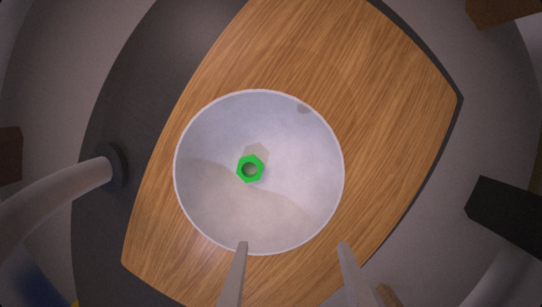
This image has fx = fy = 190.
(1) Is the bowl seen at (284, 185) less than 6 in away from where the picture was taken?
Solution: No.
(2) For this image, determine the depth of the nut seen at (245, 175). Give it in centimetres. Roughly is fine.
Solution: 25 cm.
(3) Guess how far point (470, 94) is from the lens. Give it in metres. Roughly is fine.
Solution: 0.90 m.
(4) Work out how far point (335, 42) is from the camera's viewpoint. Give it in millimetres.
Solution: 237 mm.
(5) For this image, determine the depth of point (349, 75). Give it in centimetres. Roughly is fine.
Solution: 25 cm.
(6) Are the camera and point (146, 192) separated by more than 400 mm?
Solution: No.
